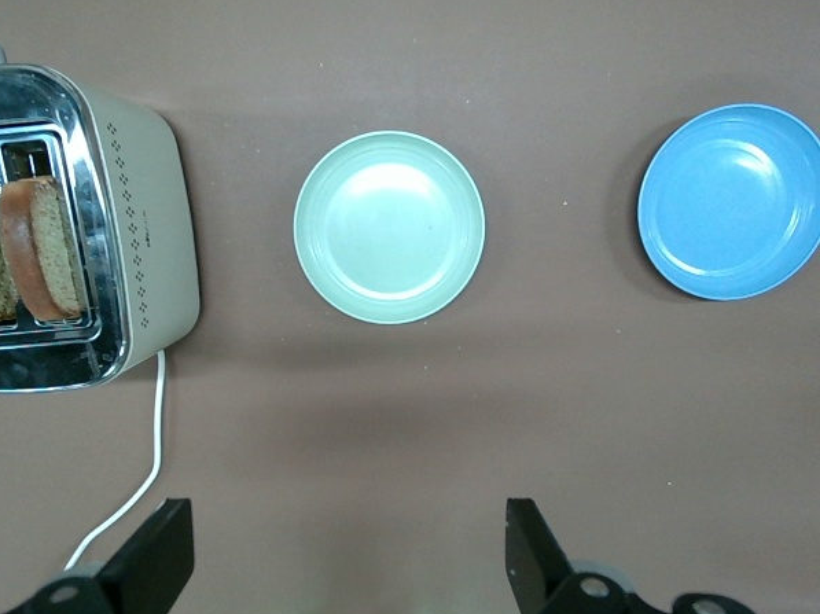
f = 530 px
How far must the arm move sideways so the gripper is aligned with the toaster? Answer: Roughly 261 mm to the left.
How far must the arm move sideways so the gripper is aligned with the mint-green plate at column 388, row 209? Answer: Roughly 13 mm to the right.
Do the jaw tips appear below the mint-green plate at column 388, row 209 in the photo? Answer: Yes.
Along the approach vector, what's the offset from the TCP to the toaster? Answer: Looks like 239 mm.
